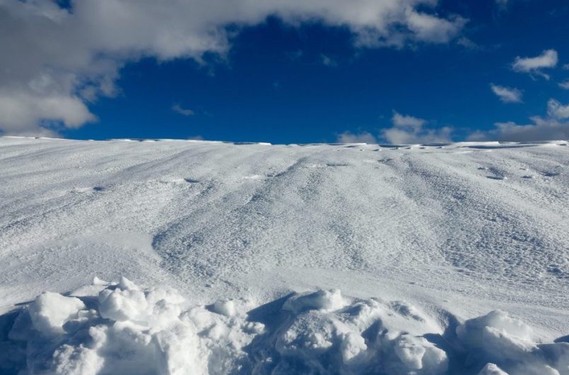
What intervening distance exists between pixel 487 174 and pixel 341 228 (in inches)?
105

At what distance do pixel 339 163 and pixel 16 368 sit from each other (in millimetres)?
4414

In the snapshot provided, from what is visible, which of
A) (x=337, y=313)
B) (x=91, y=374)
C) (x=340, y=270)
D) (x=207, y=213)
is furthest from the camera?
(x=207, y=213)

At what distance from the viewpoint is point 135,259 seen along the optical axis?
2.60 meters

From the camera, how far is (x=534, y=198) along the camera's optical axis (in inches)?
141

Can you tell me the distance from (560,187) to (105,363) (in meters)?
4.41

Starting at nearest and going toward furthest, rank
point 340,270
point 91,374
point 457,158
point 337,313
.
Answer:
point 91,374 → point 337,313 → point 340,270 → point 457,158

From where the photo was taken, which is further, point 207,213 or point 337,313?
point 207,213

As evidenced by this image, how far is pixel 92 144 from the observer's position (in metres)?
8.07

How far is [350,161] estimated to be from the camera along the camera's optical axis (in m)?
5.68

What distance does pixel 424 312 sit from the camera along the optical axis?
1961 millimetres

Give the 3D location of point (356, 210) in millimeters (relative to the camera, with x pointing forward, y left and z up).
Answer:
(3413, -656, -212)

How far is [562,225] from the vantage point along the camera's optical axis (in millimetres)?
2868

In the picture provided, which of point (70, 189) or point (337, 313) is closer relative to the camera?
point (337, 313)

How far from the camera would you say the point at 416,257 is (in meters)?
2.56

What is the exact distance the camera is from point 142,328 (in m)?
1.71

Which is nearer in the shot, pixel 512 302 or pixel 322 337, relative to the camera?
pixel 322 337

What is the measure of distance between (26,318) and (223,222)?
156 centimetres

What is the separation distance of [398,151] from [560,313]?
5.44 meters

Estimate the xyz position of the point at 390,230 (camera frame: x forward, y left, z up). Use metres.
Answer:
(2.98, -0.85, -0.34)

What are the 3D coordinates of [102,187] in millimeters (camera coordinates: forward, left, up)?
(4200, 1947, -12)

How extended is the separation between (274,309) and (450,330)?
2.96 feet

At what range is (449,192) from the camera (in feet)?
12.4
